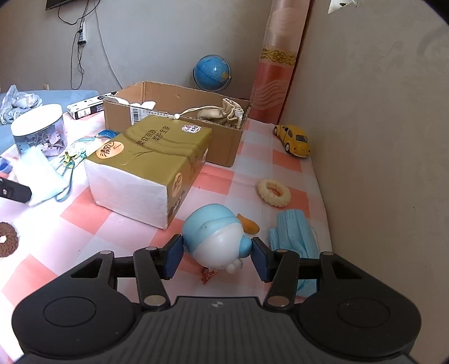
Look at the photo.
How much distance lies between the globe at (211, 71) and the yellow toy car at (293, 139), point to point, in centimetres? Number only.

80.1

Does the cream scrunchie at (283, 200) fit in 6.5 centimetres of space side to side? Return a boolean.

True

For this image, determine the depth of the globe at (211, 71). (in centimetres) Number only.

95.1

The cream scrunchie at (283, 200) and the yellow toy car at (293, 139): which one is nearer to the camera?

cream scrunchie

